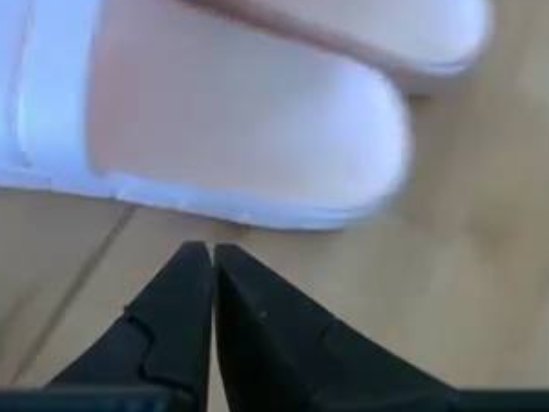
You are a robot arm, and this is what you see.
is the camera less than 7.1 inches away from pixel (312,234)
nope
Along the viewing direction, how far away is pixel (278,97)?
approximately 9.3 inches
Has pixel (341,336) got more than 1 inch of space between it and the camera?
yep
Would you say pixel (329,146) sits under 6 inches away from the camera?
nope
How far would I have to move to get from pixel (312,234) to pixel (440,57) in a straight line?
approximately 4.1 inches
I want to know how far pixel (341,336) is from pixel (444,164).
approximately 9.6 inches
